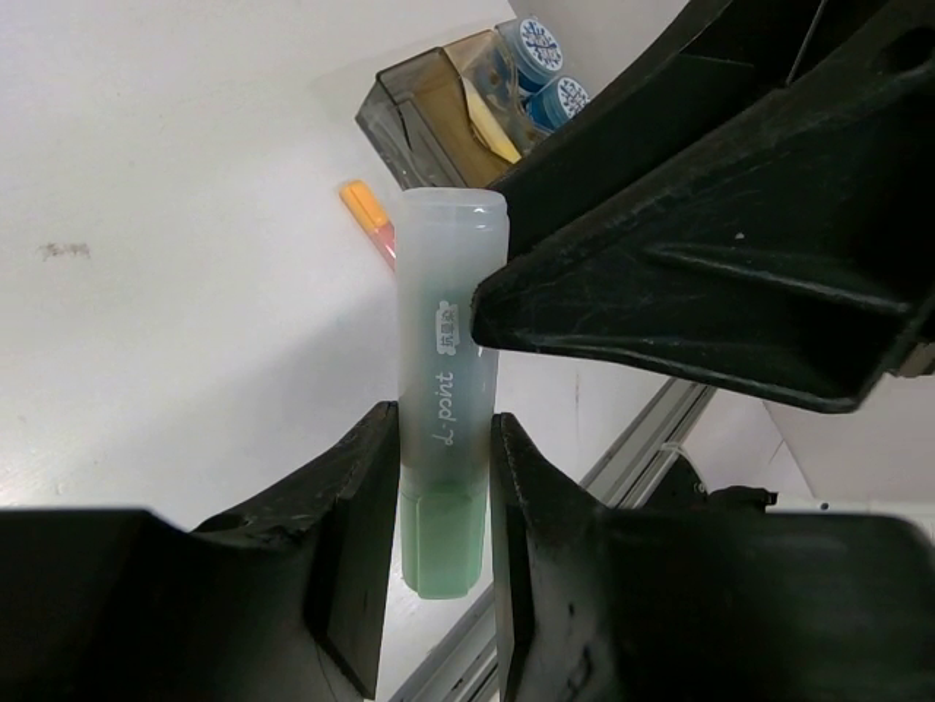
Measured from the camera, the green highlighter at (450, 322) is 12 centimeters away.
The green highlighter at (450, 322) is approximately 2 centimeters in width.
